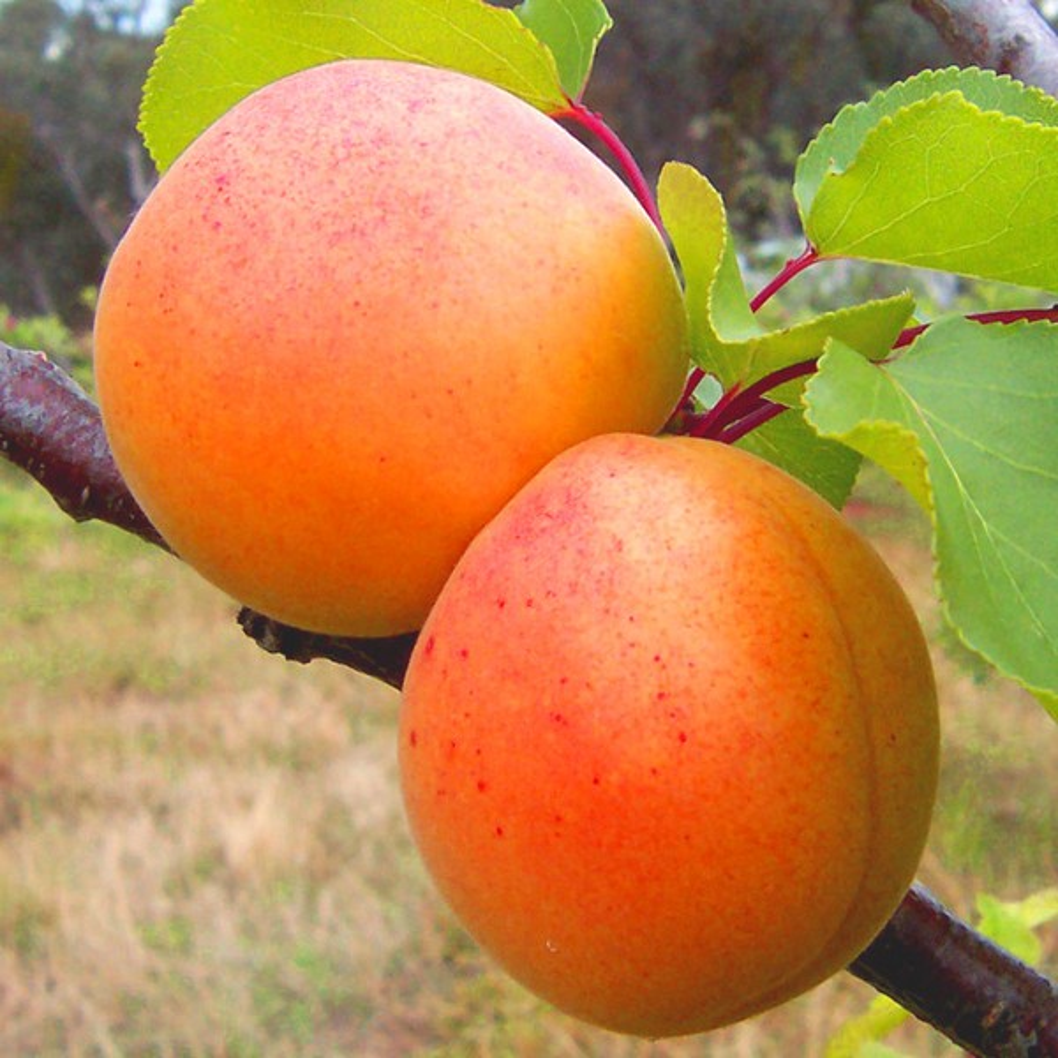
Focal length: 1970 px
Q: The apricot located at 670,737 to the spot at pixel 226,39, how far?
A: 0.091 m
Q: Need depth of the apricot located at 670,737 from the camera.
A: 0.166 m
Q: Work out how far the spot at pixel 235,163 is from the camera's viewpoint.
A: 0.181 m
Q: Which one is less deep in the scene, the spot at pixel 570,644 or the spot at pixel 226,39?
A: the spot at pixel 570,644
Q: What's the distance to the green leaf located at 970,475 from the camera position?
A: 0.170 m
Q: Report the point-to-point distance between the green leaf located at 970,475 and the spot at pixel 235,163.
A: 0.072 m
